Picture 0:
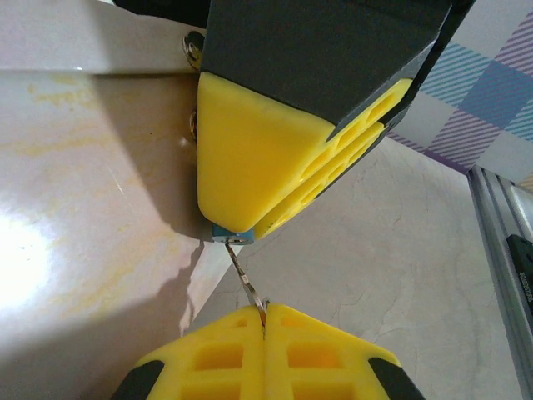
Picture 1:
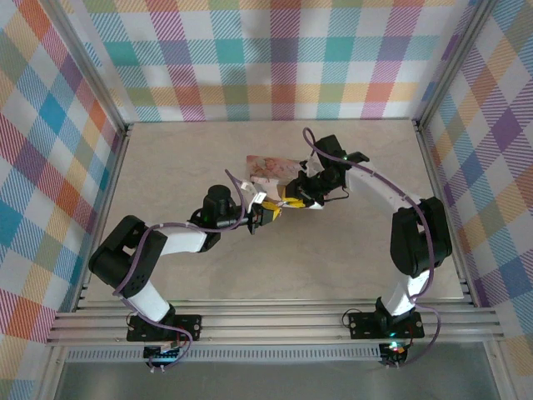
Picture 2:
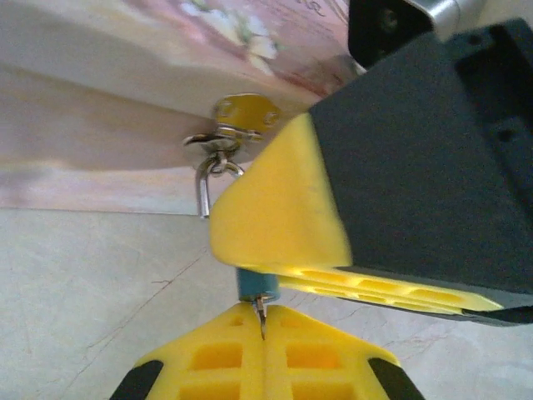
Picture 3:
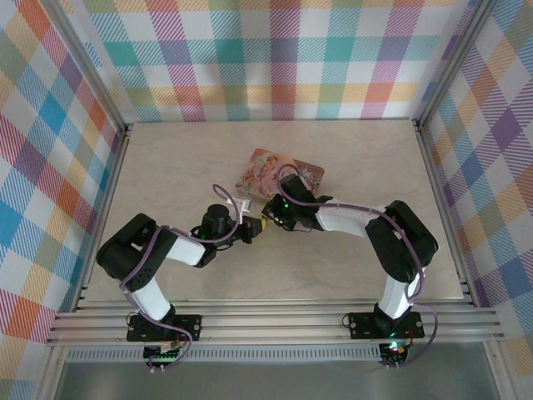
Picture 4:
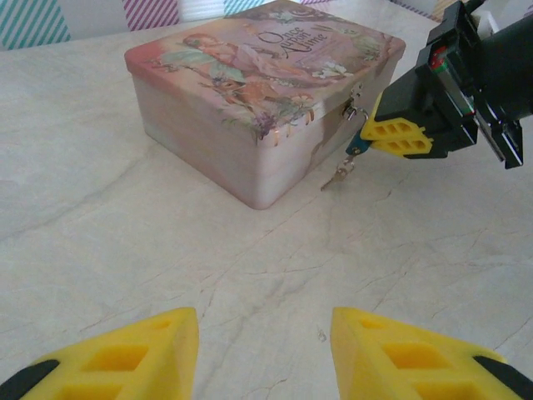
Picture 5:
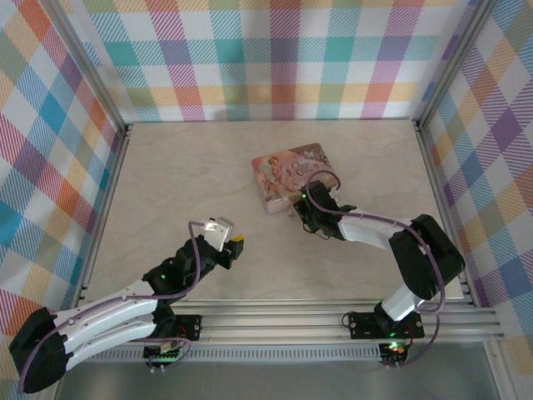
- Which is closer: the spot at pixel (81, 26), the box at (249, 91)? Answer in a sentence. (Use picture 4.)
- The nearer one is the box at (249, 91).
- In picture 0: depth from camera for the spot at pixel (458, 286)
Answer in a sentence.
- It's 34.1 cm away.
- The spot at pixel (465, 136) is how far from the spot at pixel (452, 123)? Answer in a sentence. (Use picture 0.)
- It comes to 3.6 cm.
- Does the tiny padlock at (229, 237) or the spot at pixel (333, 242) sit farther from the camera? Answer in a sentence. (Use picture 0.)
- The spot at pixel (333, 242) is more distant.
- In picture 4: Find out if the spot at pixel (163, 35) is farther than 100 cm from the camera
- no
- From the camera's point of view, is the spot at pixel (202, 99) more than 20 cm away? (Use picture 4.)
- yes
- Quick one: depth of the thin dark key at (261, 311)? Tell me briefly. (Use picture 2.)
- 8.5 cm or so.
